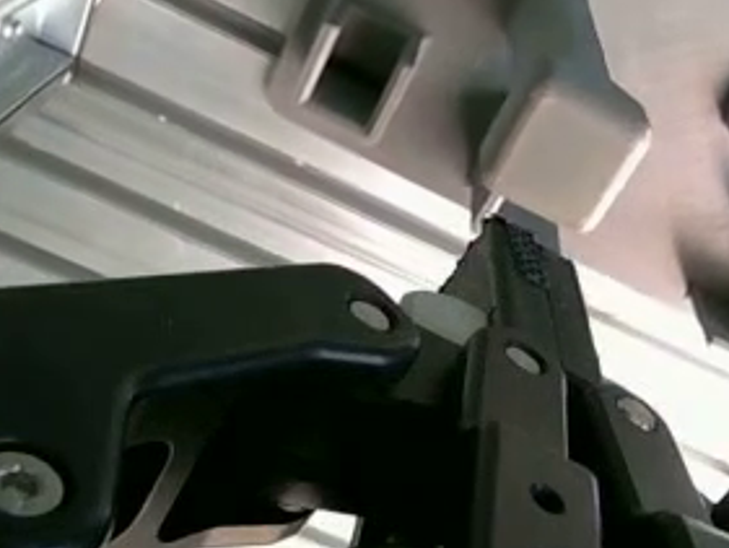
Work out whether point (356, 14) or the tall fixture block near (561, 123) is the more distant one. Point (356, 14) is the more distant one.
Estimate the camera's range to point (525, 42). Maybe 297mm.
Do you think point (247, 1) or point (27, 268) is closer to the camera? Point (247, 1).
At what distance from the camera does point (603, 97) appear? 212mm.
